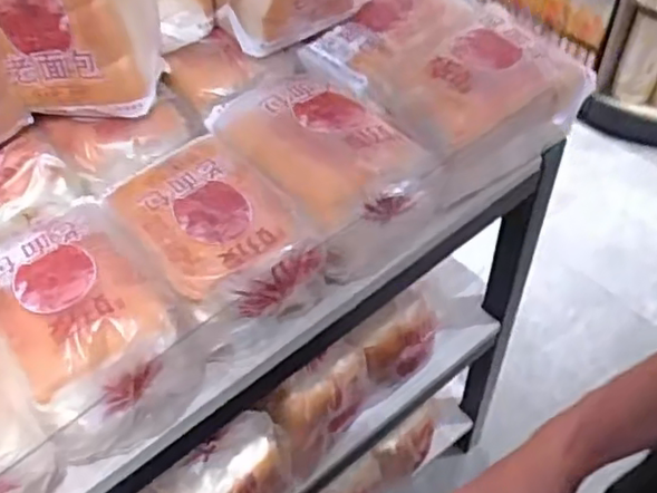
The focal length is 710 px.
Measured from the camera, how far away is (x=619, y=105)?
194.4cm

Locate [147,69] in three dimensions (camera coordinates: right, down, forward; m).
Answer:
(-0.179, -0.175, 0.700)

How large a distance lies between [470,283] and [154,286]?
0.678 m

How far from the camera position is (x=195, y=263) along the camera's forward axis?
0.608 meters

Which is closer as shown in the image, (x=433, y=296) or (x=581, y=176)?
(x=433, y=296)

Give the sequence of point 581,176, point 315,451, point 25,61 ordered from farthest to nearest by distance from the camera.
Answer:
point 581,176, point 315,451, point 25,61

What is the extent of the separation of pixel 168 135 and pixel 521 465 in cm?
44.7

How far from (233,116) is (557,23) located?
1.465m

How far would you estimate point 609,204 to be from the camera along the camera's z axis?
186.4 centimetres

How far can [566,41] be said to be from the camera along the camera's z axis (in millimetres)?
1930

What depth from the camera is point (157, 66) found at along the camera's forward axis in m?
0.714

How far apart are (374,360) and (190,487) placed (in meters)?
0.273

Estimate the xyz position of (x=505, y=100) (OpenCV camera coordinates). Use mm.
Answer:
(170, -140, 690)

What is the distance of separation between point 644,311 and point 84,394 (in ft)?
4.977

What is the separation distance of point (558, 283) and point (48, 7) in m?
1.424

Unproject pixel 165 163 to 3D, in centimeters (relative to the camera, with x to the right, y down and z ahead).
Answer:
(-15.8, -8.0, 68.4)

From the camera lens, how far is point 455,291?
115.0 cm

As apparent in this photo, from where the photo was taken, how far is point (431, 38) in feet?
2.518

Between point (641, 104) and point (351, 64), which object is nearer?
point (351, 64)

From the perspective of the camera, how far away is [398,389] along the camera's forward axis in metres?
1.014

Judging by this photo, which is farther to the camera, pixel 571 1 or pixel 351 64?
pixel 571 1

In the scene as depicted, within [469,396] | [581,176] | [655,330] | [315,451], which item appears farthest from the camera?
[581,176]

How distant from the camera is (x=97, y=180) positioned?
2.246 ft
